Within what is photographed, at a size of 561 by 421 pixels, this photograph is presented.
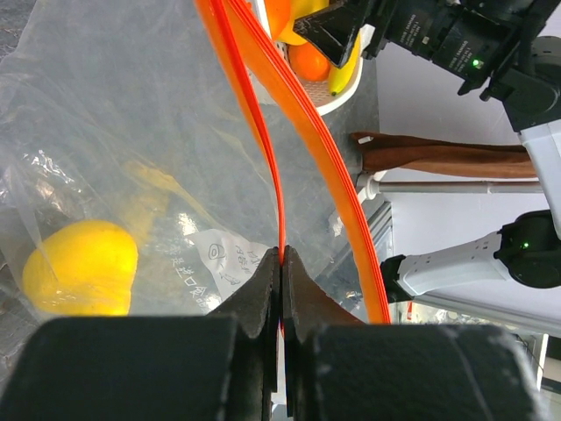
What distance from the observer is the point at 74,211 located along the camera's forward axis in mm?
289

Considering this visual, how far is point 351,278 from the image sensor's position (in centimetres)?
77.3

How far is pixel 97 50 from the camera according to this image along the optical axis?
11.46 inches

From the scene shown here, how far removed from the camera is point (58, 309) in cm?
26.7

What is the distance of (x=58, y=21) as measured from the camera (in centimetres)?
26.6

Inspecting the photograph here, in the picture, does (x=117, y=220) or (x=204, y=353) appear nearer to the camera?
(x=204, y=353)

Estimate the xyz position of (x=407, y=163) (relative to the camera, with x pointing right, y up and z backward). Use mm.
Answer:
(238, 94, -671)

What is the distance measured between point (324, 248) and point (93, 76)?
484mm

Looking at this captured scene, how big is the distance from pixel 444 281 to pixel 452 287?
435mm

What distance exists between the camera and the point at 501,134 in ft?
2.325

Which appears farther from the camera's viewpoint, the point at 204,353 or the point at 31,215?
the point at 31,215

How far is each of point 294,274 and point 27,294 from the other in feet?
0.851

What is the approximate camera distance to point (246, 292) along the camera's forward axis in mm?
96

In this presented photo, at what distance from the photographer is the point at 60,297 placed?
26.2 cm

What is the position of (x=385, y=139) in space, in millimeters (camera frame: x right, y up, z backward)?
(204, 149, -703)

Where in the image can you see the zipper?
[264, 132]

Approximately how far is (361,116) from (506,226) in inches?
14.43

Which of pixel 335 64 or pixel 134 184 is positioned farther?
pixel 335 64
